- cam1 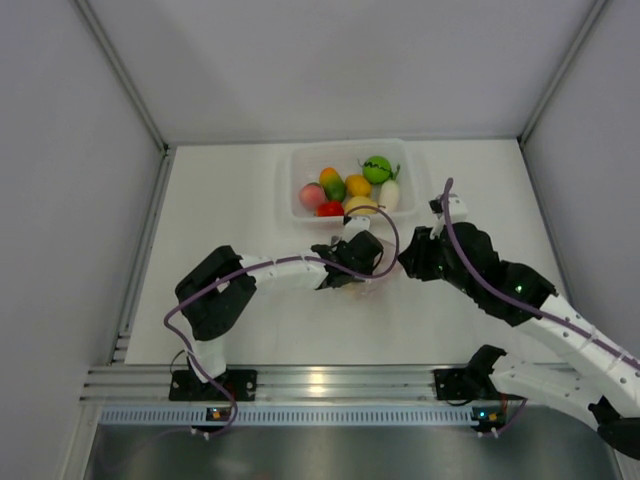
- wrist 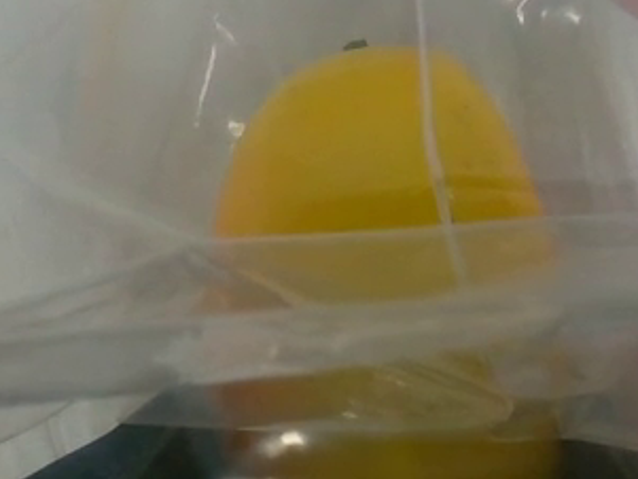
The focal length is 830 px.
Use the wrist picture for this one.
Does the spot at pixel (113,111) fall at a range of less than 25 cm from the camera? Yes
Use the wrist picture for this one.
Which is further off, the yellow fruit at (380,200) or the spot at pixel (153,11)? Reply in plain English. Seen from the camera, of the yellow fruit at (380,200) and the spot at pixel (153,11) the further one is the spot at pixel (153,11).
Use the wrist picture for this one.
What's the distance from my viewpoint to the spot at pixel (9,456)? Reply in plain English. The range from the camera to the spot at pixel (9,456) is 17.6 cm.
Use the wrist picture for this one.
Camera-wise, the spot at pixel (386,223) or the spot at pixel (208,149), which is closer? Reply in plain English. From the camera's viewpoint, the closer of the spot at pixel (386,223) and the spot at pixel (208,149) is the spot at pixel (386,223).
